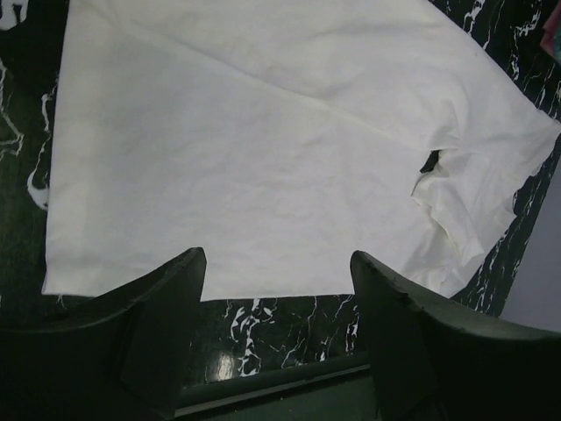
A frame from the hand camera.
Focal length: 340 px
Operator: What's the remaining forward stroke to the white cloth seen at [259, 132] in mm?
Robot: Still 164 millimetres.
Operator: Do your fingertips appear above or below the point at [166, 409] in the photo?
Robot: In the photo, the fingertips are above the point at [166, 409].
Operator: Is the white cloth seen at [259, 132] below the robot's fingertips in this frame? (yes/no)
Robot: No.
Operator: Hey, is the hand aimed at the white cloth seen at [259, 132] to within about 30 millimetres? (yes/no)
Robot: No.
